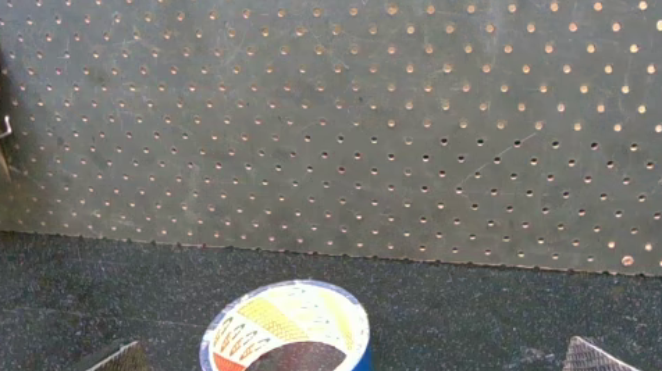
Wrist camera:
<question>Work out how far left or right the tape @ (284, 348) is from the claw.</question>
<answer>5.0 centimetres to the left</answer>
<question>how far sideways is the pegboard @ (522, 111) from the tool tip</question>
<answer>11.0 centimetres to the right</answer>
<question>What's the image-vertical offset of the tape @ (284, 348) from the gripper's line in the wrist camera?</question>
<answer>15.3 centimetres down</answer>
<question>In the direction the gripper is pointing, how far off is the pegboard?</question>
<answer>23.5 centimetres</answer>
